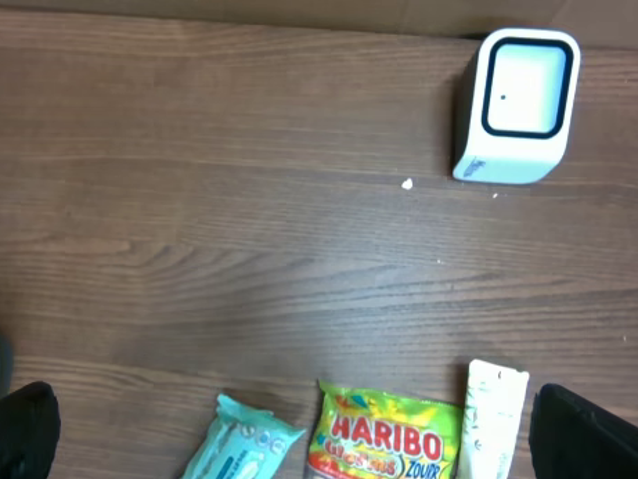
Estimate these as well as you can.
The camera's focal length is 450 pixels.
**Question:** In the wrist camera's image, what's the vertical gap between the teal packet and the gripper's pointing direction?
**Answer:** down 26.1 cm

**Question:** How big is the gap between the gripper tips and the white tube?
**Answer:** 36.9 cm

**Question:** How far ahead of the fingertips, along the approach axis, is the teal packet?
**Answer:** 20.0 cm

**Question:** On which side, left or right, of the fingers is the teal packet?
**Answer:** left

